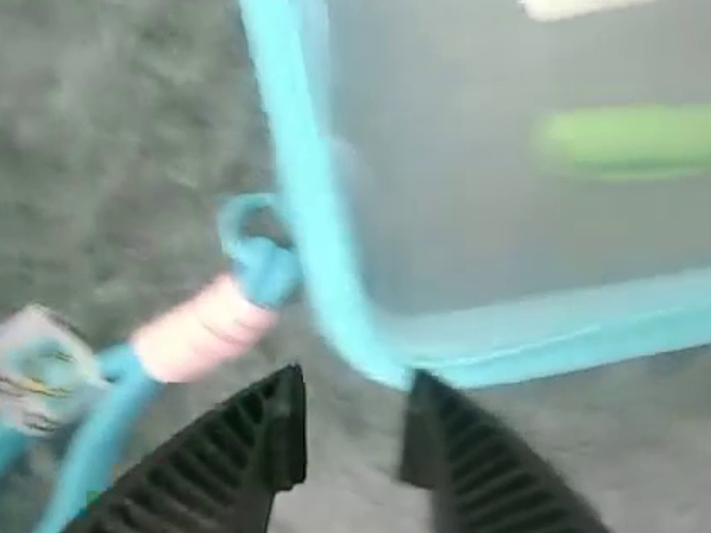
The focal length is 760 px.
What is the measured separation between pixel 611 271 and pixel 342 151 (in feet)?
0.23

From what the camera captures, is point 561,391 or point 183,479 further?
point 561,391

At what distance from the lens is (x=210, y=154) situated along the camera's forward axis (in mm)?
183

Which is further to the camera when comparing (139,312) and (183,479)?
(139,312)

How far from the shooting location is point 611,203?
0.18 m

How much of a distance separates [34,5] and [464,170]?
10.8cm

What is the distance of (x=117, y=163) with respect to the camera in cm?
18.5

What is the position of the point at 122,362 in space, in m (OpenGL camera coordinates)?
(-0.058, -0.024, -0.192)

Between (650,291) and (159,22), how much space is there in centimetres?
13.2

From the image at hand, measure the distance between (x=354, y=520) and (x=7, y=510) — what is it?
0.297 feet

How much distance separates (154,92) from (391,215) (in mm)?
63

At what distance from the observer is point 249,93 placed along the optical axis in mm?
180

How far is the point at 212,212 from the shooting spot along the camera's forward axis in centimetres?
18.5

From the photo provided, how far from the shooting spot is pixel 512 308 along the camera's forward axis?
18.4cm

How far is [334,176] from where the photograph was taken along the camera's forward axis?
182mm

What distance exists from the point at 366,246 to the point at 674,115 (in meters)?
0.08

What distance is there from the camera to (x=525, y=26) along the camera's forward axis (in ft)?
0.57

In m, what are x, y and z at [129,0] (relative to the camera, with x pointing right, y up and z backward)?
(-0.052, 0.062, -0.179)

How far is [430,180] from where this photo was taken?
0.593 feet

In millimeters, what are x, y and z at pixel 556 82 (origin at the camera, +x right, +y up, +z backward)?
(46, 42, -175)
